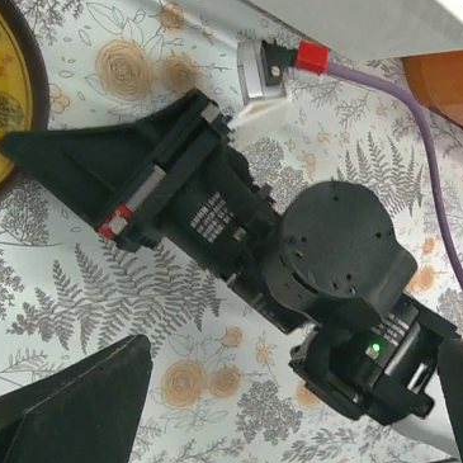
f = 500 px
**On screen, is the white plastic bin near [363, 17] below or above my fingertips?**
above

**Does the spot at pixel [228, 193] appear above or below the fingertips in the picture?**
above

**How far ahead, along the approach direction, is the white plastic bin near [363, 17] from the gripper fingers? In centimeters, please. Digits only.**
29

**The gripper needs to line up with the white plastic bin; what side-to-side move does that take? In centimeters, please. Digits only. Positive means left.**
-5

